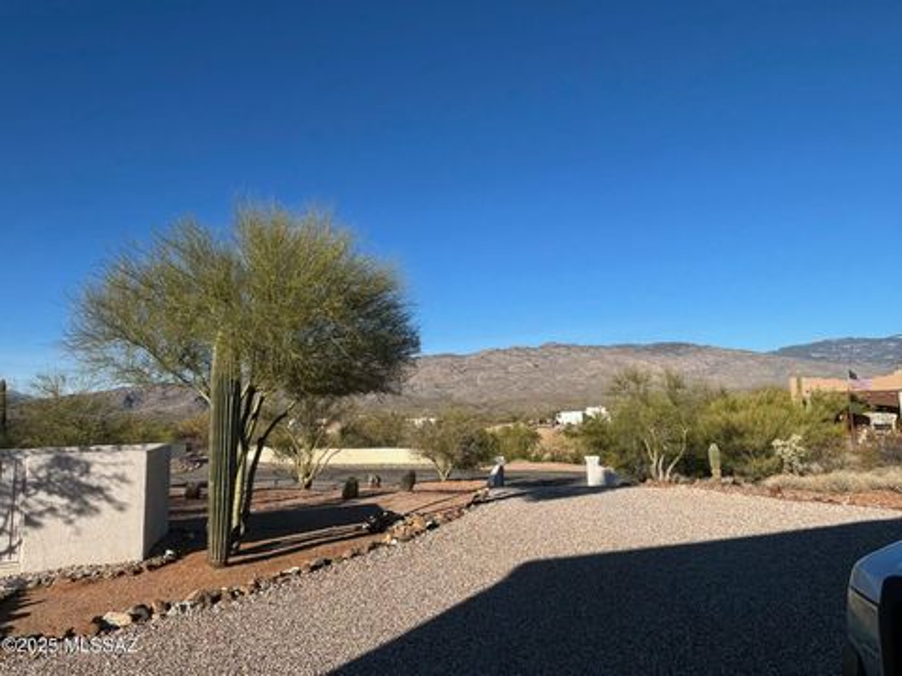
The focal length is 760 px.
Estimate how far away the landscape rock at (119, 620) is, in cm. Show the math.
Opposite edges: (102, 619), (133, 620)
Actual size ≈ 35.0 cm
Size in the image = √((133 - 102)² + (620 - 619)²) = 31 px
Depth = focal length × actual size / size in the image = 760 × 35.0 / 31 = 858.1 cm
